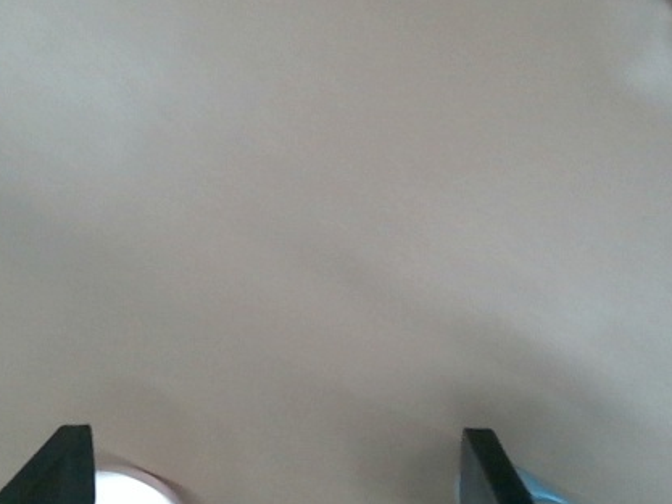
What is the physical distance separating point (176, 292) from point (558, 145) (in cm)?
35.4

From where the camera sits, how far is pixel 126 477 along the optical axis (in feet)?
1.709

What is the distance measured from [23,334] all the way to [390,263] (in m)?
0.323

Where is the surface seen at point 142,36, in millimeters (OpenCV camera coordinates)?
(-167, -186, 526)

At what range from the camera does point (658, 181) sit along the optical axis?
0.550 meters

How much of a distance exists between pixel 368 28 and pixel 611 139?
0.764 feet

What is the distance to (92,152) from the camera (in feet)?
1.731

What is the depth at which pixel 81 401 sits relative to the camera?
53.5cm

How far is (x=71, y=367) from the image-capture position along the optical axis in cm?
53.4

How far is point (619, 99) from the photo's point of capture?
54.6cm

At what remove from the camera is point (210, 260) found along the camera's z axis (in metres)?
0.536

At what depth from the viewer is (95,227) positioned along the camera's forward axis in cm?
53.0

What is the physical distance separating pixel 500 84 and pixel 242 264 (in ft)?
0.894

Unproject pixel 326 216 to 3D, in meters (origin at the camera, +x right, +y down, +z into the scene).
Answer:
(-0.009, -0.031, 0.539)

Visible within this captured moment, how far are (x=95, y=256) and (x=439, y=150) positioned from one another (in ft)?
1.017

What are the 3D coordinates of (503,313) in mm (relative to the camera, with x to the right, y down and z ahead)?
(145, 53, 549)

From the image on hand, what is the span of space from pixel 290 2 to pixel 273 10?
0.017m

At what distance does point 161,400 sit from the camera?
1.766 feet
